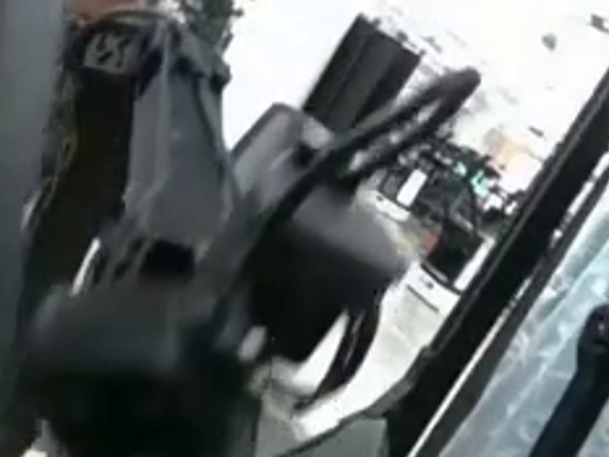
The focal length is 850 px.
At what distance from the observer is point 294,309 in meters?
0.320

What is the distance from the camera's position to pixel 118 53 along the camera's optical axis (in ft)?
1.865

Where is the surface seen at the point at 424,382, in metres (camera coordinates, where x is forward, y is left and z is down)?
(0.775, -0.113, 0.144)

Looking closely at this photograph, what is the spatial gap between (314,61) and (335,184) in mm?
5036

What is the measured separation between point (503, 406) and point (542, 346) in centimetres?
23.4

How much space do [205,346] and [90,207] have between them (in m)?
0.328

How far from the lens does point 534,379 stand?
260.3 centimetres

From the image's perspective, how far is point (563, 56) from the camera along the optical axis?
458.1 centimetres

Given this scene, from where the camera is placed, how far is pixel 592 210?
9.056ft

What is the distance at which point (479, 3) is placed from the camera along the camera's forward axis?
5045mm

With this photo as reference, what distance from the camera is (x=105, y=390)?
276 mm

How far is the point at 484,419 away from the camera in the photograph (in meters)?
2.689

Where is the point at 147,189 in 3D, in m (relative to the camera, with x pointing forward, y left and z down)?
(0.420, 0.072, -0.017)

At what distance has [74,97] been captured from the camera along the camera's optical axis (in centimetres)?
58.8

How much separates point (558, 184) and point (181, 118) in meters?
0.395

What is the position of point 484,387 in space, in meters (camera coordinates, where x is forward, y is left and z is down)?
(2.747, -0.602, 0.531)
